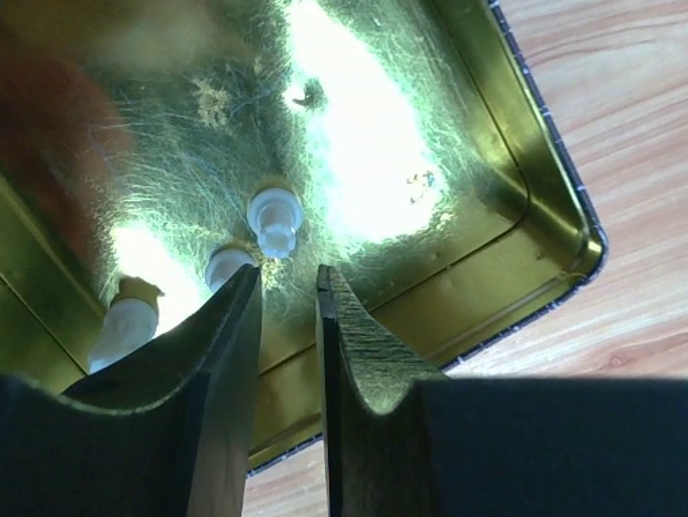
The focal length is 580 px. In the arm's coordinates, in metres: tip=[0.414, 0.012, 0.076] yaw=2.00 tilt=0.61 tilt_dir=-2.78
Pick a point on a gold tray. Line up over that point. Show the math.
Gold tray: at (243, 38)
Going straight down, the gripper lands at: (287, 237)
Offset right in the picture ≈ -0.013 m
Offset up in the picture ≈ 0.060 m
Picture right, in the arm's axes = (cos(yaw), sin(yaw)) = (cos(2.00), sin(2.00)) = (-0.416, 0.909)
Picture up, in the arm's axes = (-sin(yaw), cos(yaw)) = (-0.909, -0.416)
Move = offset right × picture right + offset up × picture up = -0.013 × (-0.416, 0.909) + 0.060 × (-0.909, -0.416) = (-0.049, -0.037) m
New position = tip + move = (0.414, 0.012) + (-0.049, -0.037) = (0.365, -0.025) m
Distance to move = √((-0.049)² + (-0.037)²) = 0.061 m
Lined up before the move (within 0.02 m)? 0.061 ≥ 0.02, so no
